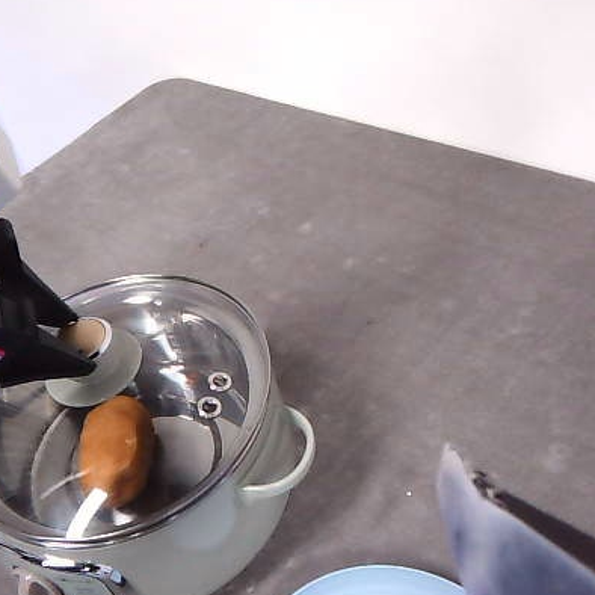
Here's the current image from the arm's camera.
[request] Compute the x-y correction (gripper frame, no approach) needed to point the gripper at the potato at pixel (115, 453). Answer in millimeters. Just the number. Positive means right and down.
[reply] [-68, 179]
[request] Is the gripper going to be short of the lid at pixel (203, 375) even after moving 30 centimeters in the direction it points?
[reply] Yes.
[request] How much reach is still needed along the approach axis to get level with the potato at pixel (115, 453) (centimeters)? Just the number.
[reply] 32.2
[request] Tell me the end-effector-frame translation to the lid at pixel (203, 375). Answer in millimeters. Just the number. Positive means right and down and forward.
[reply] [-5, 153, 407]
